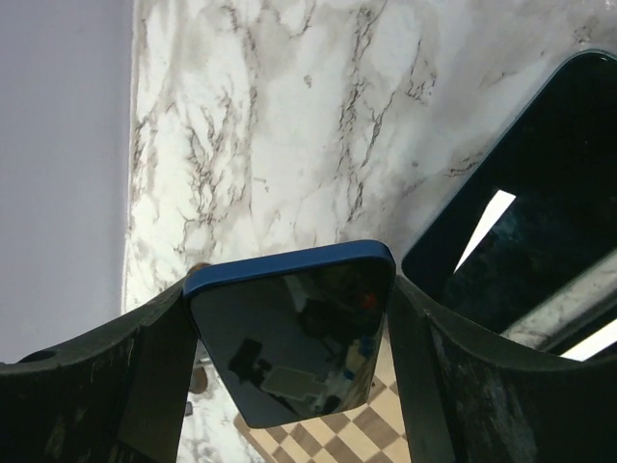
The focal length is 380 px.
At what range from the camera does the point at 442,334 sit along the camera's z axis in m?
0.087

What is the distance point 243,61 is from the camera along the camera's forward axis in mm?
259

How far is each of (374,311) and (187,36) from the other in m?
0.255

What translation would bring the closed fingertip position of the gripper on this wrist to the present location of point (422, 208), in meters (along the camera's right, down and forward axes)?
(0.072, -0.034, 0.073)

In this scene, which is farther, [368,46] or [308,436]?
[308,436]

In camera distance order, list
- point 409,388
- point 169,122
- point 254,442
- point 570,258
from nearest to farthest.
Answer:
point 409,388 → point 570,258 → point 169,122 → point 254,442

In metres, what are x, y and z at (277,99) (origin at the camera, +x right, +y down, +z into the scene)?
(-0.023, -0.090, 0.255)

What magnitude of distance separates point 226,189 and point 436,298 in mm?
190

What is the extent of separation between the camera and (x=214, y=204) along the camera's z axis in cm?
33.8

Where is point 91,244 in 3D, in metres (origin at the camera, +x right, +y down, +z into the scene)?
(-0.261, 0.013, 0.446)

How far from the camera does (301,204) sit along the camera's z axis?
0.277 m

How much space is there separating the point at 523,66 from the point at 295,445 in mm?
358

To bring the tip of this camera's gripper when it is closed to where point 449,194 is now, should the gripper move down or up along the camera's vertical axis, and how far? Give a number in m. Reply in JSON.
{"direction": "up", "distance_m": 0.041}

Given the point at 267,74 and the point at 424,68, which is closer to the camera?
the point at 424,68

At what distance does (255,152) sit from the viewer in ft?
0.933

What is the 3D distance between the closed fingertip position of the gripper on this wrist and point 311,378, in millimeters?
43

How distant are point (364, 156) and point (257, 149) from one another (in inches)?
3.53

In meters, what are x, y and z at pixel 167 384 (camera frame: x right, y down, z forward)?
(-0.042, 0.044, 0.109)

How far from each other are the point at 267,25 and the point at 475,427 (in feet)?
0.803

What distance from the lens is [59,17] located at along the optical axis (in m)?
0.276

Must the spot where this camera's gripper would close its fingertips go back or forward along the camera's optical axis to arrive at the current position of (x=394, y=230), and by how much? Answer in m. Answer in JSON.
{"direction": "forward", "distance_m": 0.090}

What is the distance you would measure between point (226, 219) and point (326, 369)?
20.9 cm

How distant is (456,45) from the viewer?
0.180 meters

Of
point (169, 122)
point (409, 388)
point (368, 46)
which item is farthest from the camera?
point (169, 122)

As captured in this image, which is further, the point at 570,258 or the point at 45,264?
the point at 45,264

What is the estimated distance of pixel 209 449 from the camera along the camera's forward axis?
0.575 metres

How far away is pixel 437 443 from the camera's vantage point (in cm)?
8.8
